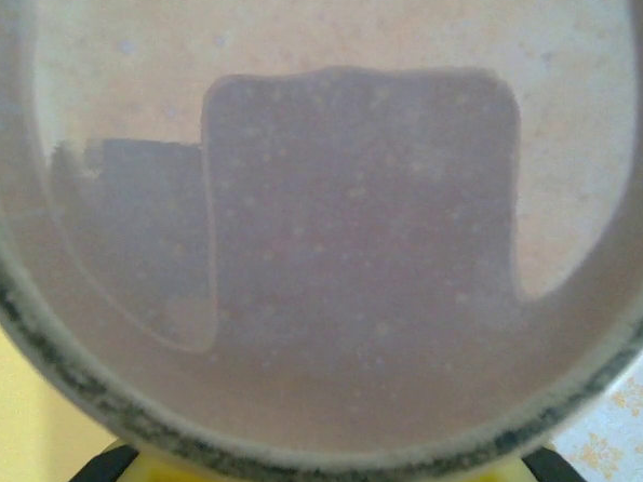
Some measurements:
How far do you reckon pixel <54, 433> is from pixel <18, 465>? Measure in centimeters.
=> 4.1 cm
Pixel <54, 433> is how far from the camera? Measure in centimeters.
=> 43.2 cm
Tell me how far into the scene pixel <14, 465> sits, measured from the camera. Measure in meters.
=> 0.391 m
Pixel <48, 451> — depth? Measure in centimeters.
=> 42.1 cm
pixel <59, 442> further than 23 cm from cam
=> Yes
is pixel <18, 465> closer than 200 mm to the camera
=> No
